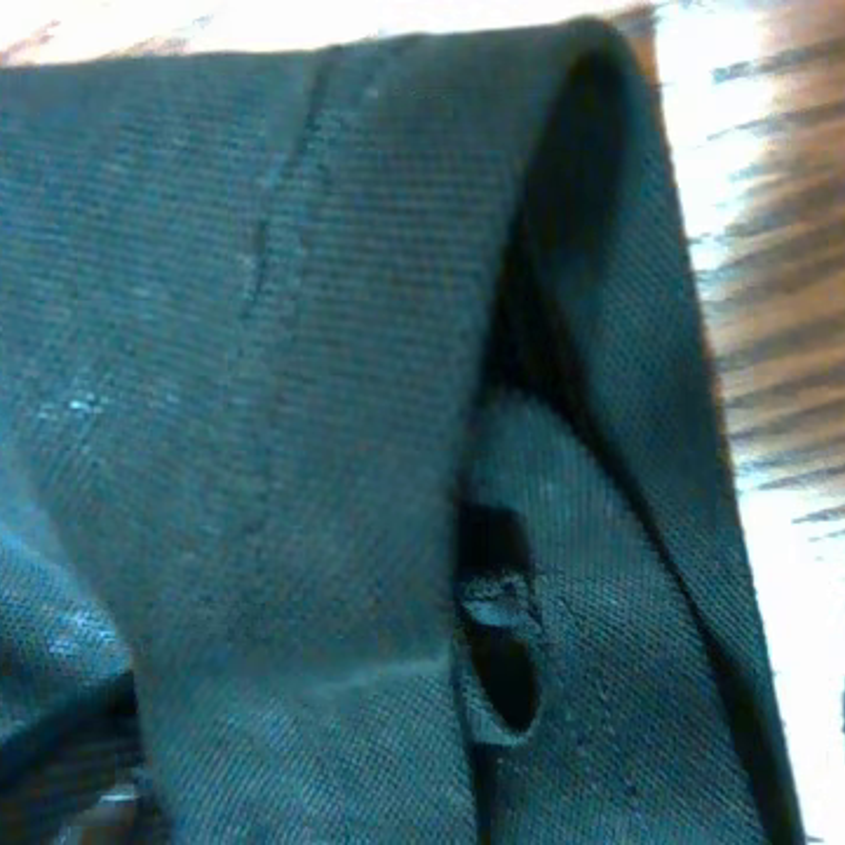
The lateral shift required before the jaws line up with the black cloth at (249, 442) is 2.3 cm left.
